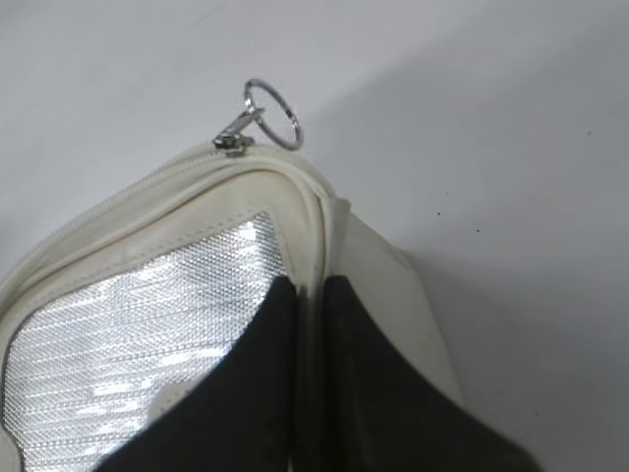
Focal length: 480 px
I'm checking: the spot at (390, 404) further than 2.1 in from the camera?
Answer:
Yes.
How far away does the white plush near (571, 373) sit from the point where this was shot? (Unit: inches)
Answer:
Not in this picture.
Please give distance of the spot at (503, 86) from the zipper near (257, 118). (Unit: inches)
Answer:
~5.6 in.
